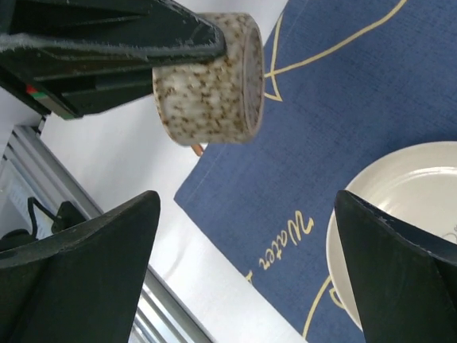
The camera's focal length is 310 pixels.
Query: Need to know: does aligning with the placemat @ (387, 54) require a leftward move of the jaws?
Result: No
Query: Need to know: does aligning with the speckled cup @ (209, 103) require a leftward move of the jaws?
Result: Yes
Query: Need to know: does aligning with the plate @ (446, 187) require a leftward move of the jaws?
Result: No
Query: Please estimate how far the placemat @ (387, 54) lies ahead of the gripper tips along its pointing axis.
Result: Approximately 17.9cm
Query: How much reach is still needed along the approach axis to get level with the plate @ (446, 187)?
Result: Approximately 7.0cm
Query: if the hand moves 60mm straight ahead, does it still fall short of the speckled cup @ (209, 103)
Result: No
